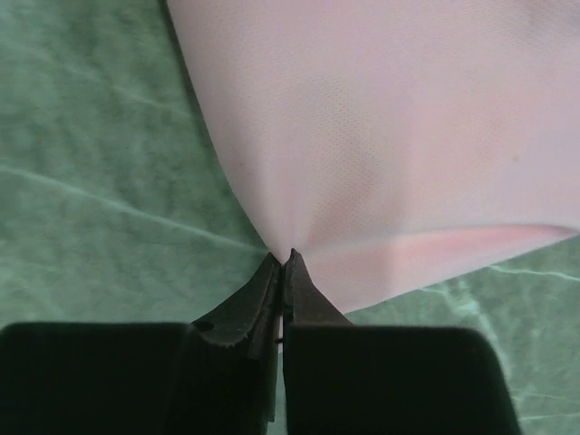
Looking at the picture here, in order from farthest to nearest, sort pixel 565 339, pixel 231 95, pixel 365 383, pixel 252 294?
pixel 565 339 > pixel 231 95 > pixel 252 294 > pixel 365 383

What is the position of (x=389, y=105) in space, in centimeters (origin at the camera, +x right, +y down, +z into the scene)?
(3.7, -4.4, 14.1)

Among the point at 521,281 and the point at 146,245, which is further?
the point at 521,281

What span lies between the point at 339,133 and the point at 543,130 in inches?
3.88

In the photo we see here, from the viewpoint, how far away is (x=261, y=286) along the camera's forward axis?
102 millimetres

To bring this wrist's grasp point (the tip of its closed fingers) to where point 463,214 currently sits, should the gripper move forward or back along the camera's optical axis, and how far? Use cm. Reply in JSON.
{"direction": "forward", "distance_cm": 1.9}

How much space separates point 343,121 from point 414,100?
31mm

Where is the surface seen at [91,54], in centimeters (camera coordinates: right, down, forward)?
(-6.6, -5.1, 11.2)

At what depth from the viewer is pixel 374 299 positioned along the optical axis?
17.8 cm

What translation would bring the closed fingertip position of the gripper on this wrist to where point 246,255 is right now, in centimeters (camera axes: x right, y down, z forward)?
(-1.6, -0.2, 0.4)

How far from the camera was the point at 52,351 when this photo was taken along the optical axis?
3.2 cm

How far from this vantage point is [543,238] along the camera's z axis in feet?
0.620

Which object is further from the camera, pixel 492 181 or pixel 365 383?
pixel 492 181

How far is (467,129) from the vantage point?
15.3 cm

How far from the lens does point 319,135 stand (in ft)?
0.458

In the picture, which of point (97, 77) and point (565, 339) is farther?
point (565, 339)

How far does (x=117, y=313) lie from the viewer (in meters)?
0.147

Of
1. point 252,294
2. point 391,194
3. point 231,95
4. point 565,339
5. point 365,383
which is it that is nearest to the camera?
point 365,383

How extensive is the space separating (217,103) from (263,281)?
65 millimetres

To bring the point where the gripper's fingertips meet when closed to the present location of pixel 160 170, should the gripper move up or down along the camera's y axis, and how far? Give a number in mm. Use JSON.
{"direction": "up", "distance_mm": 35}

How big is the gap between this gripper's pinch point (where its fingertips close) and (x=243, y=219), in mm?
24

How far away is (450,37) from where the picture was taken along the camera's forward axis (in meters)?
0.137

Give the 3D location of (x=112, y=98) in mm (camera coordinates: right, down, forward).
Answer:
(-62, -39, 118)

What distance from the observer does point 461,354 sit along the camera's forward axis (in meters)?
0.032

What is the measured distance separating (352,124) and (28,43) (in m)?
0.110

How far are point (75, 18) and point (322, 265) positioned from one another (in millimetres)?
127

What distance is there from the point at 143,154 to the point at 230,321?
0.078m
